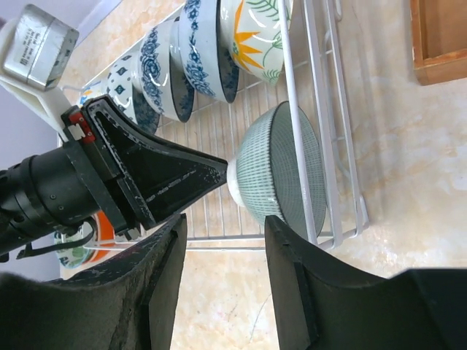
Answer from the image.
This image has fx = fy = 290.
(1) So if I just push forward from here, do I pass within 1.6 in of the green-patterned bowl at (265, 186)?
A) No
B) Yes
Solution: B
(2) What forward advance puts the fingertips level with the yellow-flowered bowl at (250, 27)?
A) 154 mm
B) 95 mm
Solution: A
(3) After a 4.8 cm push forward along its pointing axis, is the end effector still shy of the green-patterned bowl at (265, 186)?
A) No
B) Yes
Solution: A
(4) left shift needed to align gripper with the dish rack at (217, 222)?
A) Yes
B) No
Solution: A
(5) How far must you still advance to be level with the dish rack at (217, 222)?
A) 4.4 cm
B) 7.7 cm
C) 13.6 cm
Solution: C
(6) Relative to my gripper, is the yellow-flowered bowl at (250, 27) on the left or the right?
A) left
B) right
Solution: B
